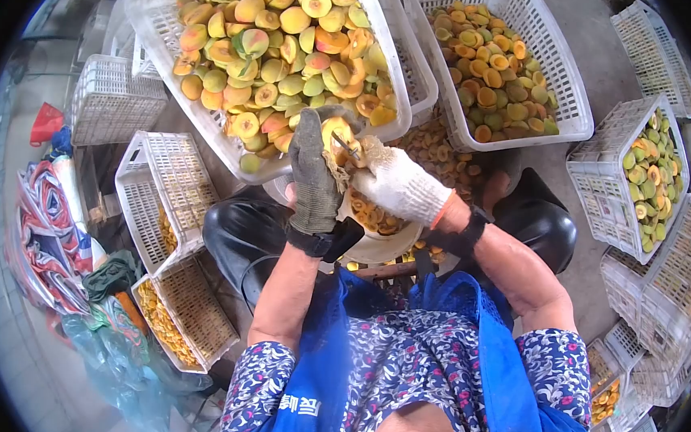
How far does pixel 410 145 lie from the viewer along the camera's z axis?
2.135 feet

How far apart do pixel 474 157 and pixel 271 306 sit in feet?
2.183

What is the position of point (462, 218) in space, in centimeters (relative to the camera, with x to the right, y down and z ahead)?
(12.6, 0.2, 24.9)

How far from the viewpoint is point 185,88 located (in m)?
0.328

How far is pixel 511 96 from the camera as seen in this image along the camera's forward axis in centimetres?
42.9

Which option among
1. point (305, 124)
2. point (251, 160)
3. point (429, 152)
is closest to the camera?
point (305, 124)

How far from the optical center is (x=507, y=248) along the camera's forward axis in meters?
0.237

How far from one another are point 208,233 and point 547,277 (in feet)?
1.691

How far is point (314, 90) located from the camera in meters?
0.396

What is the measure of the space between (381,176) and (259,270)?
0.268 meters

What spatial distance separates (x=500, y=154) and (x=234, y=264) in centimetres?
72.1

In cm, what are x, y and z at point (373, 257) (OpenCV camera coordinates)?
(6.5, 9.8, 57.6)

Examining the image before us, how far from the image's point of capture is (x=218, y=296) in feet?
3.314

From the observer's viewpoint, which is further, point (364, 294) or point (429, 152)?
point (429, 152)

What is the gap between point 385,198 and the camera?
10.73 inches

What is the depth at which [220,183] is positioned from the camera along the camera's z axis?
36.54 inches

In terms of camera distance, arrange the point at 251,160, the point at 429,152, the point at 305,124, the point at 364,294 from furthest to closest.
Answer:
the point at 429,152 > the point at 251,160 > the point at 364,294 > the point at 305,124

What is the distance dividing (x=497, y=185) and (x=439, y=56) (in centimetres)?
38.6

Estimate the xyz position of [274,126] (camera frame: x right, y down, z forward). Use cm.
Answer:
(-13.2, -16.7, 42.7)

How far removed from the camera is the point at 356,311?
34.6 cm

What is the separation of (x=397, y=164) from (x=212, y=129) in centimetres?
34.8

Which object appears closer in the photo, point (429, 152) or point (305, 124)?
point (305, 124)
